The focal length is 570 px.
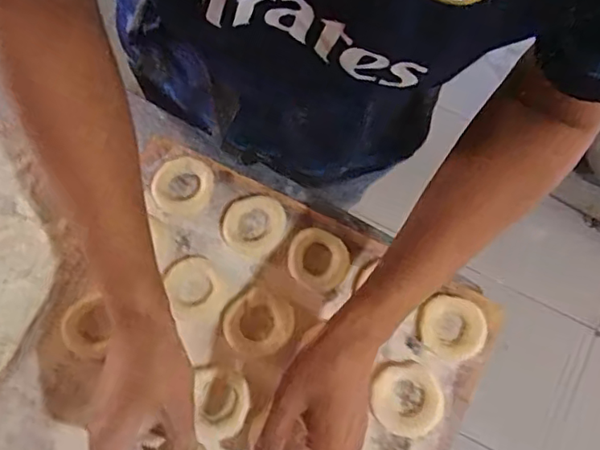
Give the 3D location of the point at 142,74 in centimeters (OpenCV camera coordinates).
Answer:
(-16.7, -16.0, 60.8)

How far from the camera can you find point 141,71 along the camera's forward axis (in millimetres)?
605

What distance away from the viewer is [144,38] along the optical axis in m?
0.539

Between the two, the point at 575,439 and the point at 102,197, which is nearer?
the point at 102,197

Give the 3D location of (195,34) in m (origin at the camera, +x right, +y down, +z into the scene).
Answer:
(-0.090, -0.163, 0.491)

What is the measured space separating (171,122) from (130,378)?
322mm

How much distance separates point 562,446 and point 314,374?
4.167 ft

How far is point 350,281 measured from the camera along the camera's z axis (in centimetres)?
60.1

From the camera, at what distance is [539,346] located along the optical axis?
5.099 ft

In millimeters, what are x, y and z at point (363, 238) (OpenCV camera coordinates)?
(68, 14, 615)

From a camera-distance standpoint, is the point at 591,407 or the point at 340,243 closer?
the point at 340,243

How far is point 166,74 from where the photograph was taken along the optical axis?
1.910ft

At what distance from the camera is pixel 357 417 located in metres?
0.466

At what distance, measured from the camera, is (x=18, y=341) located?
1.912ft

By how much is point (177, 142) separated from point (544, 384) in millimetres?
1291

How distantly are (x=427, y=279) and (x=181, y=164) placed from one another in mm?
299

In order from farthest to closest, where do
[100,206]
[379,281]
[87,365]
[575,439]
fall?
[575,439] > [87,365] > [379,281] > [100,206]

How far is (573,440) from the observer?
4.823ft

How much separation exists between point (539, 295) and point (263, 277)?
1.223 meters

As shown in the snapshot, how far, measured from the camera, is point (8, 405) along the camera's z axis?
0.560 meters

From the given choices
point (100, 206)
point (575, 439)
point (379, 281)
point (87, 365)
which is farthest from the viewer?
point (575, 439)

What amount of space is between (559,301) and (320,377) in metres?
1.301

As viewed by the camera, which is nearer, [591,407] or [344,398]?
[344,398]
